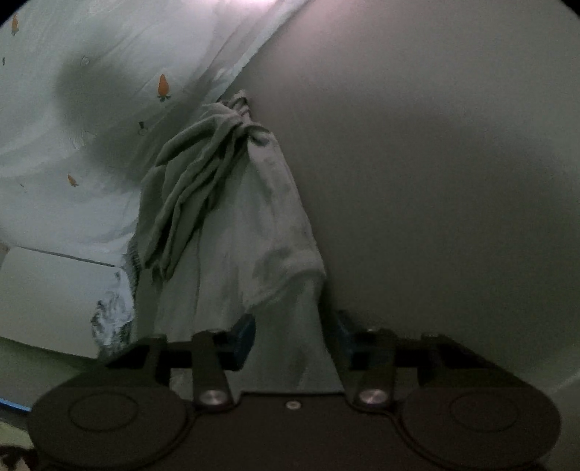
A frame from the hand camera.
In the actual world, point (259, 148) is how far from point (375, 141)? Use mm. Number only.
135

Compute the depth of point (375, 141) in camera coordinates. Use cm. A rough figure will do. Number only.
23

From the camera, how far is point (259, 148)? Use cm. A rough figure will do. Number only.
30

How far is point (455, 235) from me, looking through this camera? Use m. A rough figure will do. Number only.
0.15

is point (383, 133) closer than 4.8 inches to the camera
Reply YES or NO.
NO

